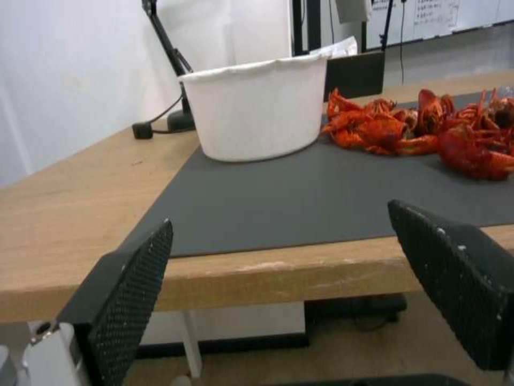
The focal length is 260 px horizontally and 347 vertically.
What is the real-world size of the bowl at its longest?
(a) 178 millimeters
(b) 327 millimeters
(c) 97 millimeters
a
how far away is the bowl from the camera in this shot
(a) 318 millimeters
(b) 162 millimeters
a
